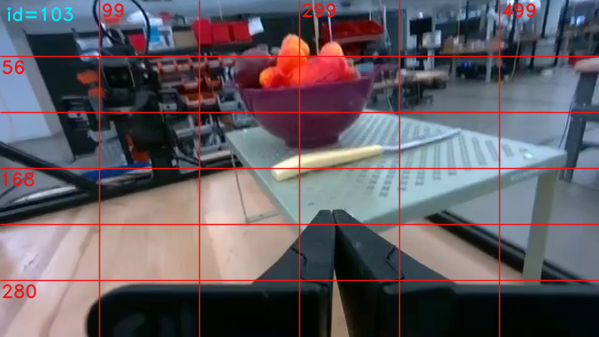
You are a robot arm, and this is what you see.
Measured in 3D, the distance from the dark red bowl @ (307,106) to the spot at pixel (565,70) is 23.8 ft.
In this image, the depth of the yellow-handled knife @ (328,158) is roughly 0.9 ft.
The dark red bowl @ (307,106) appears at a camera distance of 0.9 ft.
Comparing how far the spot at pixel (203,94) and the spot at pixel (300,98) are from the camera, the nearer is the spot at pixel (300,98).
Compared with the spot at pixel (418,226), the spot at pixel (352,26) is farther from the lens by 14.7 ft.
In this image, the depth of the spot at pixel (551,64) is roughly 17.7 ft.
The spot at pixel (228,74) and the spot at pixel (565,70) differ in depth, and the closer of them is the spot at pixel (228,74).
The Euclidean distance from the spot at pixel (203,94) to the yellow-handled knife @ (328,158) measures 7.2 ft.
